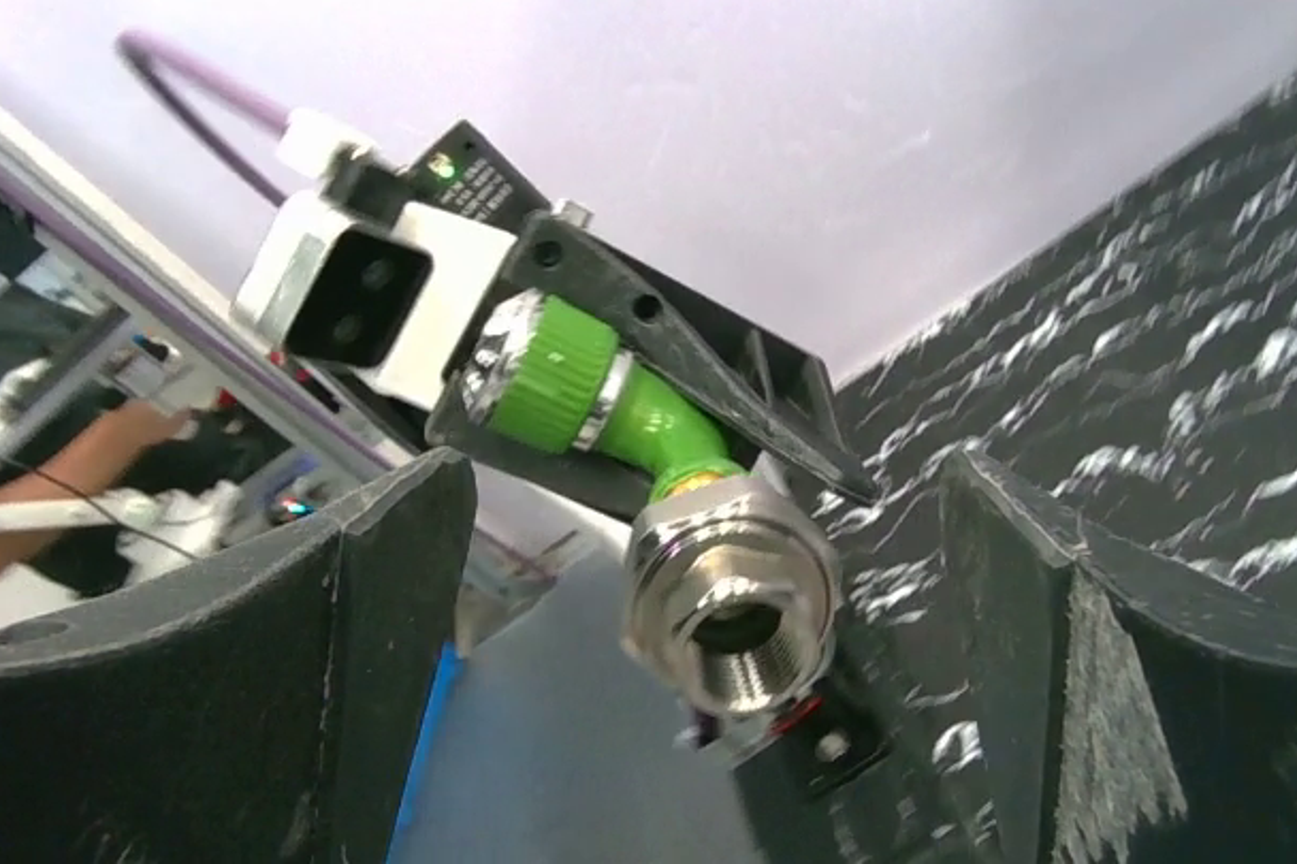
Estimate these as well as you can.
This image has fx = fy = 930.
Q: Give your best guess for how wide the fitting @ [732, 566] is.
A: 3.8 cm.
